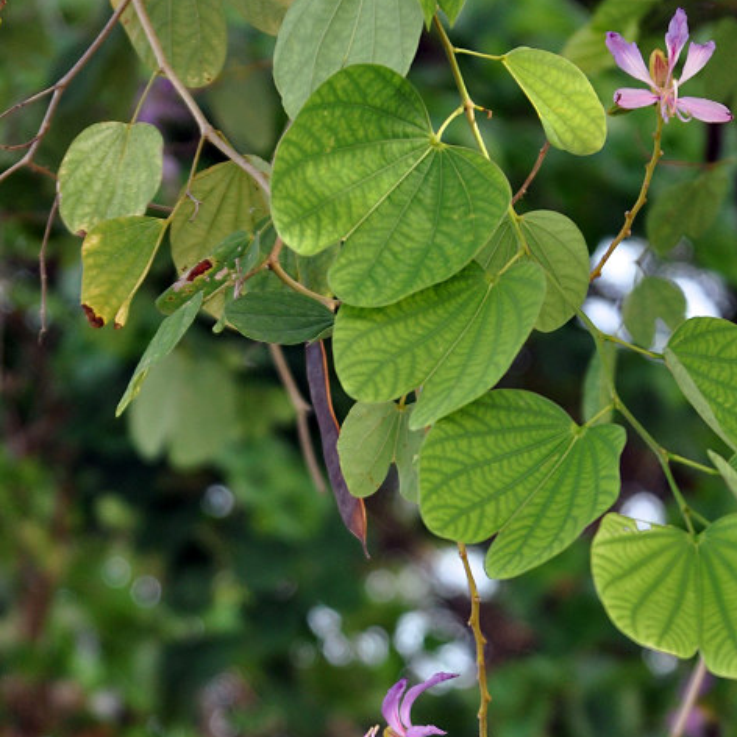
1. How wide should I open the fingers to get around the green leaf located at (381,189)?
115mm
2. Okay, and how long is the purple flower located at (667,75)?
80mm
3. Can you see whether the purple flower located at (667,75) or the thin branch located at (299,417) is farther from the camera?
The thin branch
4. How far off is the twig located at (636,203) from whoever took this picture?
1029mm
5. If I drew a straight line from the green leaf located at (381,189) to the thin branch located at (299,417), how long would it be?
316mm
